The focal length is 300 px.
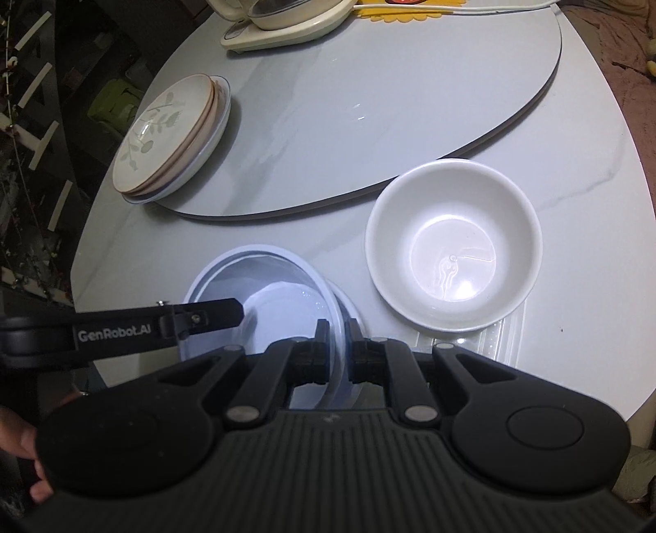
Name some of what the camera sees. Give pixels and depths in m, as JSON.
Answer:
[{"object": "kettle", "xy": [283, 20], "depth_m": 0.323}]

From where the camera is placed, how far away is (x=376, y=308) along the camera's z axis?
0.770ft

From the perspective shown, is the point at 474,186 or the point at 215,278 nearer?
the point at 215,278

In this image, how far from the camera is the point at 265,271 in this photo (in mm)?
186

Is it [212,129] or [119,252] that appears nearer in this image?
[212,129]

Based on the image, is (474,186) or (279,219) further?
(279,219)

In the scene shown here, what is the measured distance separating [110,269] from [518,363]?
52.9 centimetres

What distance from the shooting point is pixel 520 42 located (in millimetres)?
247

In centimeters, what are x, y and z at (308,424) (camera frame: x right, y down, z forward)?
(-0.4, 3.2, 5.1)

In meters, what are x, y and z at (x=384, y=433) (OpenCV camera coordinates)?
(0.010, 0.033, 0.048)

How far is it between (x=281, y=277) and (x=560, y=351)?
212 mm

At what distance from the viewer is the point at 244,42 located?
36.7 cm

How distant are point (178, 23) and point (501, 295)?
5.783 ft

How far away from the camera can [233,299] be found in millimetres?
174

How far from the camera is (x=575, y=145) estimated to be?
0.212m

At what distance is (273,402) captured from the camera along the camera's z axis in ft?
0.199

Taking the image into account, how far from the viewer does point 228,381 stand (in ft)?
0.236

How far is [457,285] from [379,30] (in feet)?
1.105
